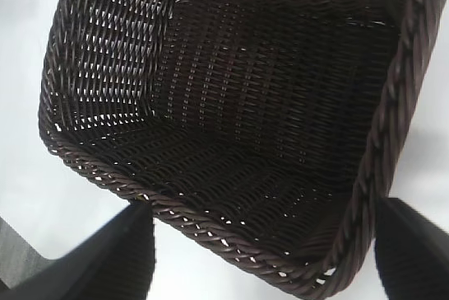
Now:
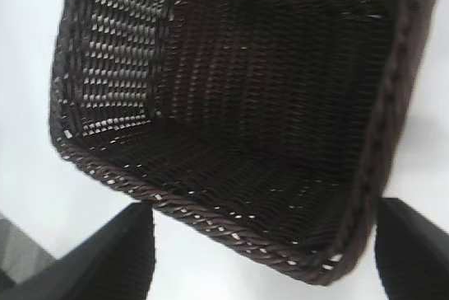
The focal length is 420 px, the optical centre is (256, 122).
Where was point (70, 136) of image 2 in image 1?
[59, 130]
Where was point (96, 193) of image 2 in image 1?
[82, 190]
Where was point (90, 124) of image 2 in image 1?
[81, 118]
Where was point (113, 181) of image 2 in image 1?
[100, 178]
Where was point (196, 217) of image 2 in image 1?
[185, 220]
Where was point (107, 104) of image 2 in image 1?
[100, 99]
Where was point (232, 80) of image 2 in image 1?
[230, 81]
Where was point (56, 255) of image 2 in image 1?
[42, 253]
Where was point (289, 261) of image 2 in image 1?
[280, 273]
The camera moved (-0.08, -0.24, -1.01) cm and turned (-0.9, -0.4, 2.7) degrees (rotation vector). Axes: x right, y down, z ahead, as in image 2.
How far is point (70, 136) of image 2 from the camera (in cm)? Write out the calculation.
In image 1: (59, 130)
Lens distortion: small
Without the rotation = (59, 130) rotated by (0.9, 0.4, -2.7) degrees = (63, 133)
Disparity in x = 63 - 70 = -7 px, too small to triangulate
Depth: about 35.1 cm
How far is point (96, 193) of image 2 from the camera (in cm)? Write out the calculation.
In image 1: (82, 190)
Lens distortion: small
Without the rotation = (82, 190) rotated by (0.9, 0.4, -2.7) degrees = (89, 191)
Disparity in x = 89 - 96 = -7 px, too small to triangulate
Depth: about 47.0 cm
